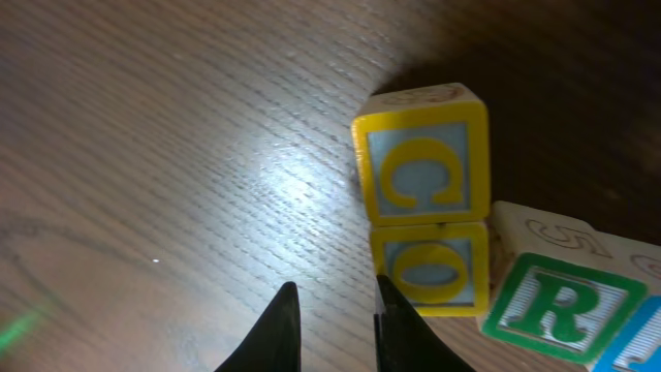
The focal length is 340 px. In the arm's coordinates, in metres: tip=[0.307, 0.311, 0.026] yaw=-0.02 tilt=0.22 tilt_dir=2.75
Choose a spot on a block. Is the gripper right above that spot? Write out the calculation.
Block: at (420, 135)
Going straight down, the gripper lands at: (347, 243)
Gap right in the picture ≈ 0.021 m
Gap up in the picture ≈ 0.049 m
Picture right, in the arm's axes = (cos(yaw), sin(yaw)) = (cos(-0.02), sin(-0.02)) = (1.000, -0.020)
Picture up, in the arm's axes = (-sin(yaw), cos(yaw)) = (0.020, 1.000)
Move = gap right × picture right + gap up × picture up = 0.021 × (1.000, -0.020) + 0.049 × (0.020, 1.000) = (0.022, 0.049) m
Goal = tip + move = (0.307, 0.311) + (0.022, 0.049) = (0.329, 0.360) m
Distance to move = √(0.022² + 0.049²) = 0.054 m
Lined up (within 0.02 m)? 0.054 ≥ 0.02, so no
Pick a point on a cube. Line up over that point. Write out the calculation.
Cube: at (565, 303)
Going straight down, the gripper lands at: (347, 243)
Gap right in the picture ≈ 0.061 m
Gap up in the picture ≈ 0.008 m (as if seen from straight overhead; perspective puts the point's pixel below the landing spot)
Picture right, in the arm's axes = (cos(yaw), sin(yaw)) = (cos(-0.02), sin(-0.02)) = (1.000, -0.020)
Picture up, in the arm's axes = (-sin(yaw), cos(yaw)) = (0.020, 1.000)
Move = gap right × picture right + gap up × picture up = 0.061 × (1.000, -0.020) + 0.008 × (0.020, 1.000) = (0.061, 0.007) m
Goal = tip + move = (0.307, 0.311) + (0.061, 0.007) = (0.368, 0.318) m
Distance to move = √(0.061² + 0.007²) = 0.061 m
Already lined up (within 0.02 m)? 0.061 ≥ 0.02, so no
